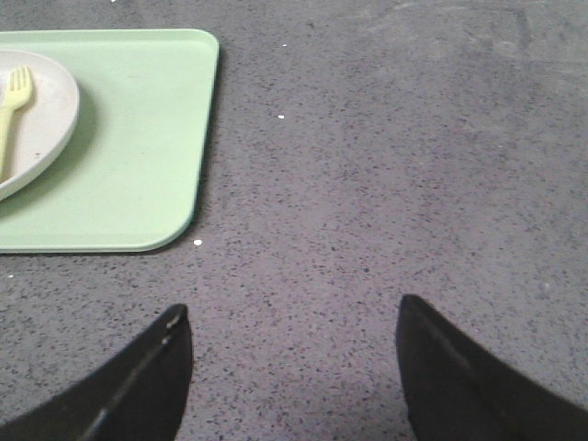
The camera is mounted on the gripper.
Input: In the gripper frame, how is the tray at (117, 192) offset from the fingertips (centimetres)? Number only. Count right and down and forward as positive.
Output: (-13.6, 3.7, 22.7)
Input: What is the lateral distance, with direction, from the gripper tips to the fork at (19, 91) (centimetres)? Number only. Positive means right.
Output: -25.0
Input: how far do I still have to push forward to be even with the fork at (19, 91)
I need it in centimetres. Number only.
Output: 32.2
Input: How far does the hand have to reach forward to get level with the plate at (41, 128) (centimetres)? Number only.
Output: 28.6
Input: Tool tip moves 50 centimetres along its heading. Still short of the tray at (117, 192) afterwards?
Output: nope
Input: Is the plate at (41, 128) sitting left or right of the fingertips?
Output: left
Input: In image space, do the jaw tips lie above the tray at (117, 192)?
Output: nope
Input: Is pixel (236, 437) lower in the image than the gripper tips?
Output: yep
